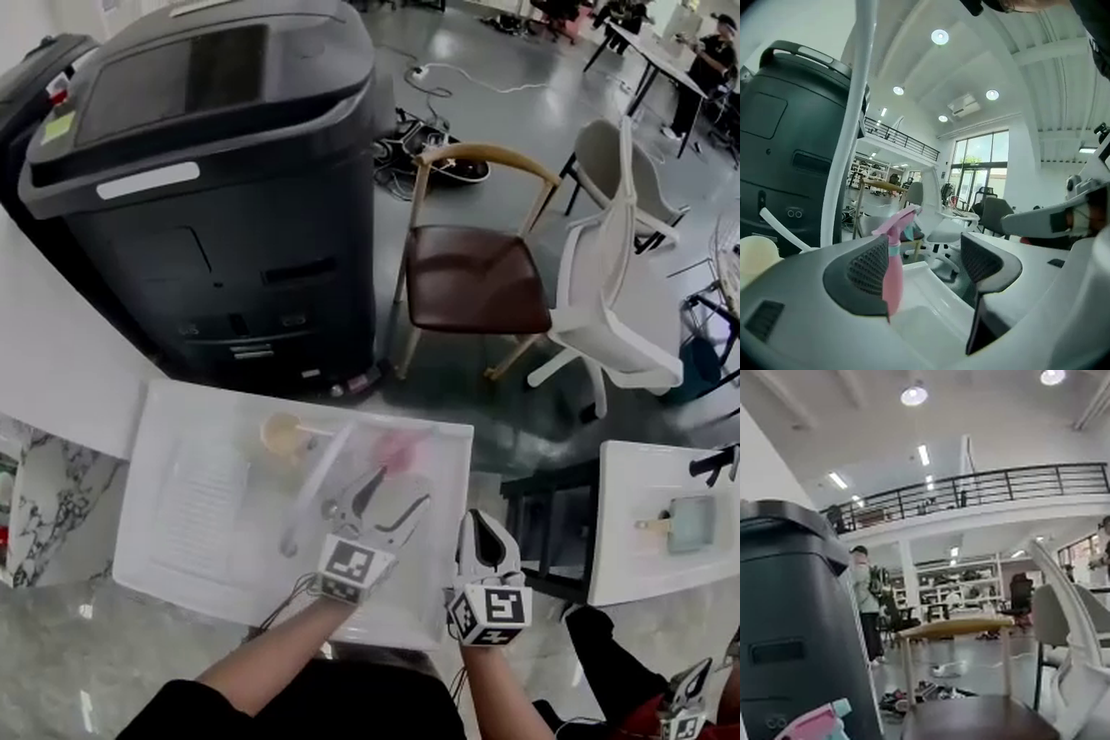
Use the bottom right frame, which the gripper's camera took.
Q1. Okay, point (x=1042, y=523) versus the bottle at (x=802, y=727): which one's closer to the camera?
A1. bottle at (x=802, y=727)

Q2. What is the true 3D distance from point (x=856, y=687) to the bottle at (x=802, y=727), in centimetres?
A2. 42.1

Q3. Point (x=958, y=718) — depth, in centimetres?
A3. 64.4

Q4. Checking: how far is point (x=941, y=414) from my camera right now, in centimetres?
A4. 595.7

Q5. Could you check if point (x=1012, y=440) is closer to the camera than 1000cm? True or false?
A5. True.

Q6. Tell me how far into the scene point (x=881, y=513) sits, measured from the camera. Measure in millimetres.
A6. 6373

